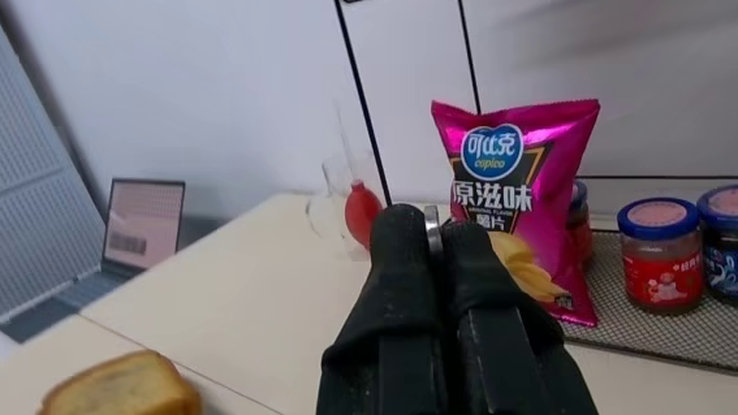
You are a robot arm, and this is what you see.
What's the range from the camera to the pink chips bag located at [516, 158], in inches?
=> Estimated at 16.6 in.
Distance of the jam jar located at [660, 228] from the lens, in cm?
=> Roughly 40.4 cm.
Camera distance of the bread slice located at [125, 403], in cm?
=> Around 42.3 cm.
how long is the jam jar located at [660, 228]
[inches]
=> Roughly 3.9 in at its longest.
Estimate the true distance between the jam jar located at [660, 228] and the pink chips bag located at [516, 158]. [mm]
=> Roughly 127 mm.
